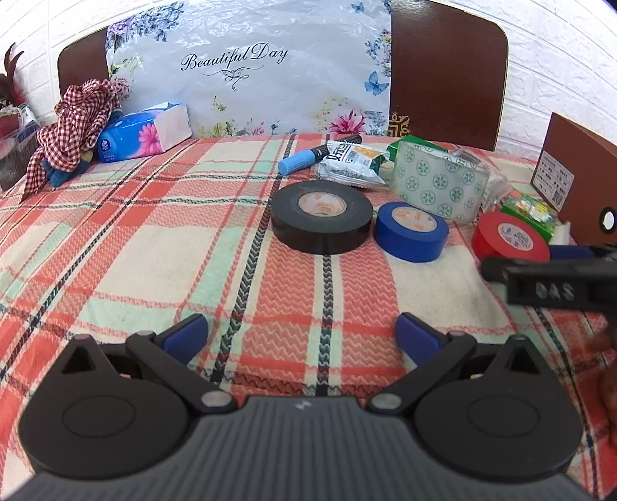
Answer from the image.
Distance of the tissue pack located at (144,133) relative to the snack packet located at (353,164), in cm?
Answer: 29.4 cm
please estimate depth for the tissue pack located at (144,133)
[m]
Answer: 0.339 m
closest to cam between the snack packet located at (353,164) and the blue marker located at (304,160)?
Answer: The snack packet
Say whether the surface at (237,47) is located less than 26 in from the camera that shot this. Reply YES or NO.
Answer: YES
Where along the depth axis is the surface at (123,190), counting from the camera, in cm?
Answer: 27.3 cm
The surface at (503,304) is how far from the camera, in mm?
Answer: 151 mm
